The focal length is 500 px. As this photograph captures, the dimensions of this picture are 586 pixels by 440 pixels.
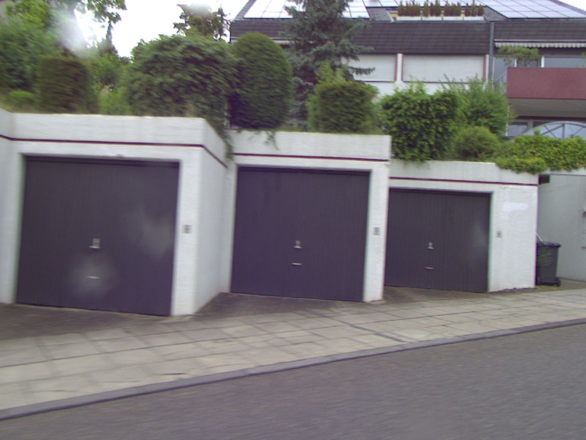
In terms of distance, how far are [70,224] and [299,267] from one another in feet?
13.4

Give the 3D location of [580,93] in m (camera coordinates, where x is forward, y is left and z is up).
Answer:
(20.01, -10.64, 4.56)

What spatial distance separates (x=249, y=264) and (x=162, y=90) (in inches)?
132

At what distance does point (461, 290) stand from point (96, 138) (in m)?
7.43

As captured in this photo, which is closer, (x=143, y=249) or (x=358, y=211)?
(x=143, y=249)

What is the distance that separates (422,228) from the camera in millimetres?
11705

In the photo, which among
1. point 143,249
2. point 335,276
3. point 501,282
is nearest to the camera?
point 143,249

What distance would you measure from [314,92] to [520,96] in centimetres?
1397

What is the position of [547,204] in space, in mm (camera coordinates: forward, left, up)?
(15876, -7479, 463)

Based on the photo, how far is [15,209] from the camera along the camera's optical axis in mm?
7027

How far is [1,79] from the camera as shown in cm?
976

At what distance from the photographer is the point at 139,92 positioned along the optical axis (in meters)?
8.35

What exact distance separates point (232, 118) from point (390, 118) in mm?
3924

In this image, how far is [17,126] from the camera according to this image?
697 cm

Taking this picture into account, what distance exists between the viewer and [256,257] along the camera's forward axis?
30.2 feet

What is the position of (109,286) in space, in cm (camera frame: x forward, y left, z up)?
(699, 265, -92)

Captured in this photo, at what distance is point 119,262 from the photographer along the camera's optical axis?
23.1ft

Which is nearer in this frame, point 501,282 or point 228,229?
point 228,229

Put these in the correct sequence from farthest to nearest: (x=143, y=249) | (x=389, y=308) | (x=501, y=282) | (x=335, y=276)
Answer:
(x=501, y=282), (x=335, y=276), (x=389, y=308), (x=143, y=249)

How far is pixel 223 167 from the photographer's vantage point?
9040 mm

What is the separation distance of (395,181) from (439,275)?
2219 mm

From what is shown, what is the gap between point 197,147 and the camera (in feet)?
22.7
